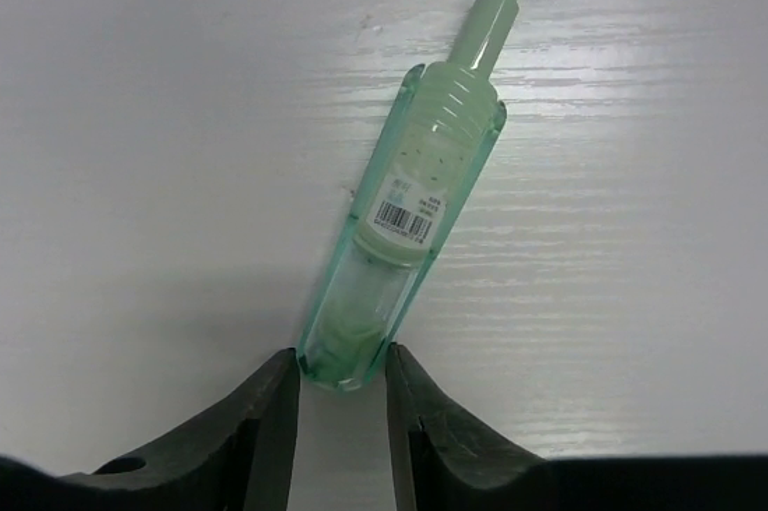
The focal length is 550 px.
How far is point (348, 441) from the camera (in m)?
0.154
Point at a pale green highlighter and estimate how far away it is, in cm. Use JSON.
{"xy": [444, 124], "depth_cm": 13.2}
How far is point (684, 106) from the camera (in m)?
0.141
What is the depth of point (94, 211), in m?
0.146
